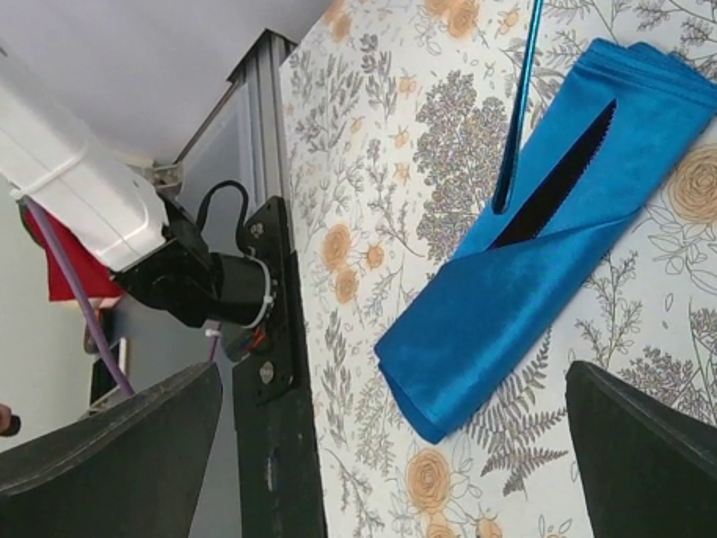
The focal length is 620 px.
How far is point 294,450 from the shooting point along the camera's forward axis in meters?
0.51

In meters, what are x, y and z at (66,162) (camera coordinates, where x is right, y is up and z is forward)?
(-0.195, 0.071, 0.428)

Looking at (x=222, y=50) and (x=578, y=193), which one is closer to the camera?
(x=578, y=193)

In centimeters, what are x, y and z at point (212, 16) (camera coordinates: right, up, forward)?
(-15.7, 27.3, 68.8)

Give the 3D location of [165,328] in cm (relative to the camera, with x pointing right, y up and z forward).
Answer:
(-24.4, -7.7, 79.7)

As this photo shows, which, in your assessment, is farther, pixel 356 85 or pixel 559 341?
pixel 356 85

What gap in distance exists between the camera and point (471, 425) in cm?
36.8

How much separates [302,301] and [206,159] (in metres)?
0.33

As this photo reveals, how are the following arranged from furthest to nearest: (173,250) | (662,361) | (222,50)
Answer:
(222,50), (173,250), (662,361)

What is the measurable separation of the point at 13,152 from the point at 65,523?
39.1 cm

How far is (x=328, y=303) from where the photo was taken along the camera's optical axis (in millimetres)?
515

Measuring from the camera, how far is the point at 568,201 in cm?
33.7

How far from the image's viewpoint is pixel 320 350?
51.1 centimetres

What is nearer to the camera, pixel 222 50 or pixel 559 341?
pixel 559 341

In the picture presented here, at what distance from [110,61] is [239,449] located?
1.513 feet

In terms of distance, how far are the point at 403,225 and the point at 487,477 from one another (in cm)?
19.3

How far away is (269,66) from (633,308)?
0.53 m

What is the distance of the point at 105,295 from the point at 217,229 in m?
0.29

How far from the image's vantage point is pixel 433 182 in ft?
1.46

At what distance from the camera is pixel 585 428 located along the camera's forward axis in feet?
0.42

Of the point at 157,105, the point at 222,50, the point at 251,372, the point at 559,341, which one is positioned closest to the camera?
the point at 559,341

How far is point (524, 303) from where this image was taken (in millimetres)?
333

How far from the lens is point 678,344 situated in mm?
280
